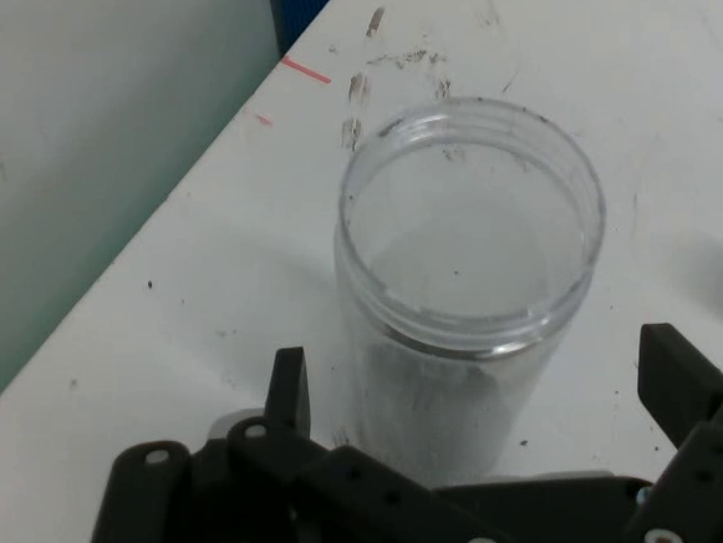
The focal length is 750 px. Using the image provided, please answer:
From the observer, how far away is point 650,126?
399mm

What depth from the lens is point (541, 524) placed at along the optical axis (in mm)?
109

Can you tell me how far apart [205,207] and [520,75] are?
7.33 inches

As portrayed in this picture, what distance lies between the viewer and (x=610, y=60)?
42.0cm

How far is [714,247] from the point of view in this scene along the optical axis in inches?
14.41

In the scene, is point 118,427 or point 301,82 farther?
point 301,82

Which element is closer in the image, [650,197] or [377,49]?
[650,197]

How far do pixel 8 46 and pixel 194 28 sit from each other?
164mm

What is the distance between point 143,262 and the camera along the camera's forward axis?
1.215 ft

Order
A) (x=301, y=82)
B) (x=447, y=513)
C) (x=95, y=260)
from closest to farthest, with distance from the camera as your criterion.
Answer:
(x=447, y=513) → (x=301, y=82) → (x=95, y=260)

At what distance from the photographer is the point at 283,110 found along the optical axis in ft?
1.346

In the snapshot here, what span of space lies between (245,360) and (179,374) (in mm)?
30

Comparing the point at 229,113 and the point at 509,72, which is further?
the point at 229,113

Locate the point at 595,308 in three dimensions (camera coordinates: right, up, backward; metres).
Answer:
(0.109, -0.017, -0.353)

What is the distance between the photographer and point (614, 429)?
0.327 m

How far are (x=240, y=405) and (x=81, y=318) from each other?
90mm

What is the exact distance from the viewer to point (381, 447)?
1.050ft

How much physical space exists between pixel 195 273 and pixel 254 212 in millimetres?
43

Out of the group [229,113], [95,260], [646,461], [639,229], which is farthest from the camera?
[229,113]

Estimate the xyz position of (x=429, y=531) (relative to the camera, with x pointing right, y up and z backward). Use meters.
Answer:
(0.009, -0.034, -0.098)

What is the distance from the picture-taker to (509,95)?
1.349 ft

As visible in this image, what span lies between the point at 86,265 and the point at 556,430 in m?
0.395

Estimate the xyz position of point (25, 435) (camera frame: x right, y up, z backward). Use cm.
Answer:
(-14.8, -7.2, -33.3)
